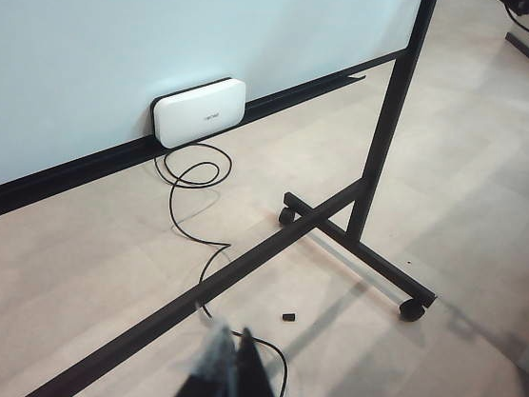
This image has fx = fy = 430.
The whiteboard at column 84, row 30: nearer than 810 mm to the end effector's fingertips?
Yes.

